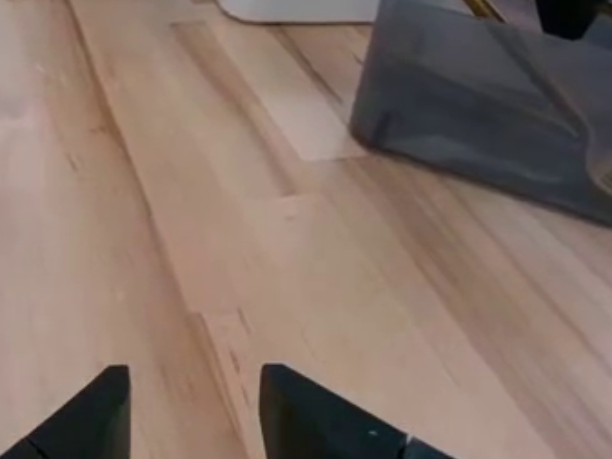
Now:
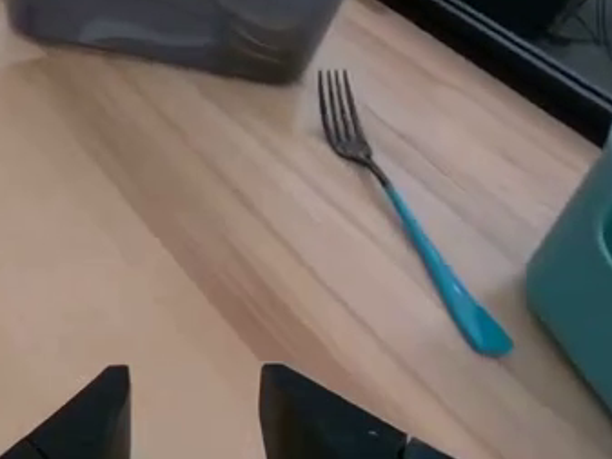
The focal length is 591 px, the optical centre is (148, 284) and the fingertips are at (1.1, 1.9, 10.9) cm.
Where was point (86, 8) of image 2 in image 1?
[428, 125]
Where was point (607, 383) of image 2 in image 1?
out of view
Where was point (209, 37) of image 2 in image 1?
[562, 174]
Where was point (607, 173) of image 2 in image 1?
out of view
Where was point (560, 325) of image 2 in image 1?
out of view
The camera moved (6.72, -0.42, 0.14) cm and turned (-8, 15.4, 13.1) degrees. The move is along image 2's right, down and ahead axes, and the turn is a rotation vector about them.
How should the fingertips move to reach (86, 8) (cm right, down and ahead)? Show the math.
Same point in image 1: (428, 125)
Lens distortion: small
Corrected for the turn = (428, 125) rotated by (8, -15.4, -13.1) degrees = (212, 8)
Shift in x = 212 − 86 = 126 px
Pixels from centre = 212 − 148 = 64 px
Depth = (focal length × move right − pixels from centre × move ahead) ÷ shift = (591 × 6.72 − 64 × 0.14) ÷ 126 = (3971.52 − 8.96) ÷ 126 = 3962.56 ÷ 126 = 31.4 cm
Right of the camera = (x − centre x) × depth ÷ focal length = (86 − 148) × 31.4 ÷ 591 = -3.3 cm
Down from the camera = (y − centre y) × depth ÷ focal length = (8 − 284) × 31.4 ÷ 591 = -14.7 cm
From the fingertips = (right, down, depth) − fingertips = (-3.3, -14.7, 31.4) − (1.1, 1.9, 10.9) = (-4.4, -16.6, 20.5) cm
Between the fingers? no
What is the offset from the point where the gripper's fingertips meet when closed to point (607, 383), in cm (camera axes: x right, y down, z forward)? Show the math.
Same point in image 1: out of view, so can't triangulate
Depth by eye ≈ 21.7 cm
Right of the camera ≈ 17.1 cm
Down from the camera ≈ 3.7 cm
From the fingertips = (right, down, depth) − fingertips = (17.1, 3.7, 21.7) − (1.1, 1.9, 10.9) = (16.0, 1.8, 10.8) cm
Between the fingers? no
